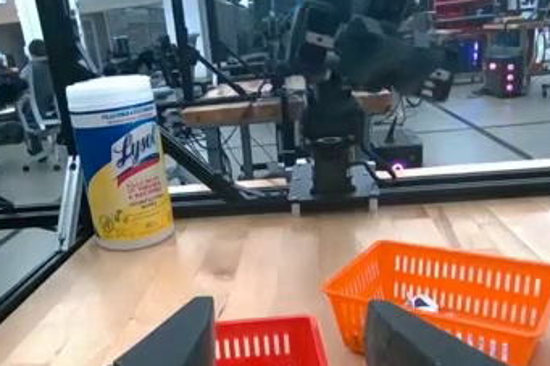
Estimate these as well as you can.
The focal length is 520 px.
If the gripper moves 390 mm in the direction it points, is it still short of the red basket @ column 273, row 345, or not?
no
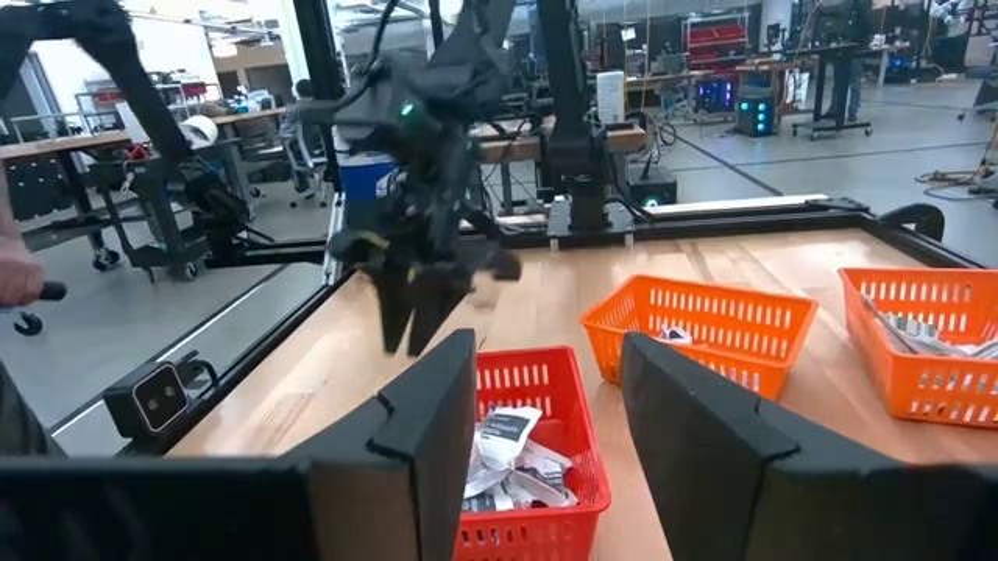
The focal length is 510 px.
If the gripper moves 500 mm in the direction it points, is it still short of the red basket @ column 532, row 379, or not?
no
